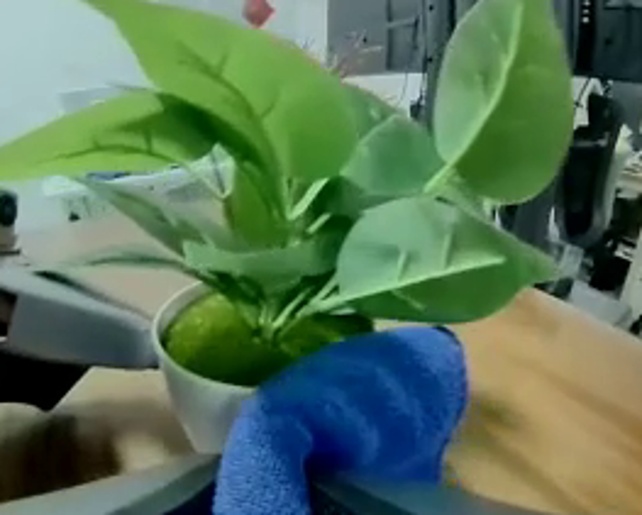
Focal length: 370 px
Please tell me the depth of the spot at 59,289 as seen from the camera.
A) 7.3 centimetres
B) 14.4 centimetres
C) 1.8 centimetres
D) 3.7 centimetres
B
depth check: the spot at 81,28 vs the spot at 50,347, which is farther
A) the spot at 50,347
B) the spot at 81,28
B
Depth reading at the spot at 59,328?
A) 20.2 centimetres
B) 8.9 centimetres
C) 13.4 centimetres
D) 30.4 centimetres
C
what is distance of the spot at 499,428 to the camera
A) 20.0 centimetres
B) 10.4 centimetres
A
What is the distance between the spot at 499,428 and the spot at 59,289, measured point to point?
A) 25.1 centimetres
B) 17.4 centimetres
A
